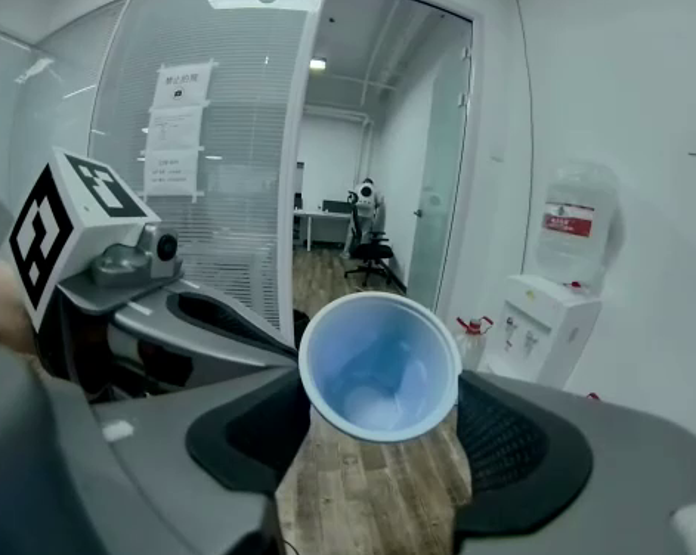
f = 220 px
Question: I'm trying to tell which is farther from the camera, pixel (415, 377) or pixel (458, 207).
Answer: pixel (458, 207)

Question: Tell me if pixel (441, 174) is nearer to the camera than 600 millimetres. True or false?
Answer: false

Question: Depth reading at pixel (280, 198)? Give it in millimeters.
Answer: 997 millimetres

Question: Tell me the distance from the viewpoint to pixel (526, 154). Give it in millimeters.
Answer: 832 millimetres

Question: does the camera sit more than 2000 millimetres from pixel (504, 222)
True or false?
Answer: false

Question: camera to pixel (191, 135) distance pls
Give it in millimeters.
Answer: 872 millimetres

